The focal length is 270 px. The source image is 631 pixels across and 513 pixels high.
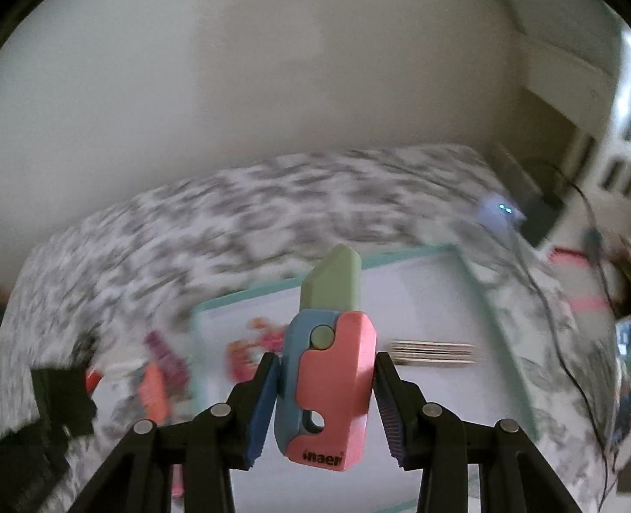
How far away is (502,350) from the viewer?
0.675ft

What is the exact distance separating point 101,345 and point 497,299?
52.0 cm

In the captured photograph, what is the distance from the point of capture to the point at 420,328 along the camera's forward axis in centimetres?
24.6

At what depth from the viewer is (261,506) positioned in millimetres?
157

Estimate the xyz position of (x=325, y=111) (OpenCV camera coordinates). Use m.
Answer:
(0.017, -0.269, 0.444)

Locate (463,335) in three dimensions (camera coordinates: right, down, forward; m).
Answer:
(0.151, 0.077, 0.234)

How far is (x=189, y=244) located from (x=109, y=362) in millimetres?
202

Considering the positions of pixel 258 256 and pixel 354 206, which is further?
pixel 354 206

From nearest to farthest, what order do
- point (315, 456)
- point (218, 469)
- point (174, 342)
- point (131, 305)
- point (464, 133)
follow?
point (218, 469) < point (315, 456) < point (174, 342) < point (131, 305) < point (464, 133)

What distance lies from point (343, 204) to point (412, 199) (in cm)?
9.9

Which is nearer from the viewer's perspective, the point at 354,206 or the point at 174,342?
the point at 174,342

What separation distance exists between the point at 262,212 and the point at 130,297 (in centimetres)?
22.8

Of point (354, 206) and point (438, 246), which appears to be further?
point (354, 206)

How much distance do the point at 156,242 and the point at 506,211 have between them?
1.706ft

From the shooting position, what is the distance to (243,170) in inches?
17.77

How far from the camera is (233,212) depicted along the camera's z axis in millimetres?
384

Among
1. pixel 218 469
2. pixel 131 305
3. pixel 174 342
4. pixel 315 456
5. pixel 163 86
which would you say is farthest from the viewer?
pixel 163 86

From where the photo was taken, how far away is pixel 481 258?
0.957ft

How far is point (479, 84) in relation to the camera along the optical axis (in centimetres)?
38.0

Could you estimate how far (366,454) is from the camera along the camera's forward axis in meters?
0.180

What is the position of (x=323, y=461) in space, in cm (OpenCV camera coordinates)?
(0.2, 7.9, 8.2)

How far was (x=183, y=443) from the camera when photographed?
0.057m

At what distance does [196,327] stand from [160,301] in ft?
0.327
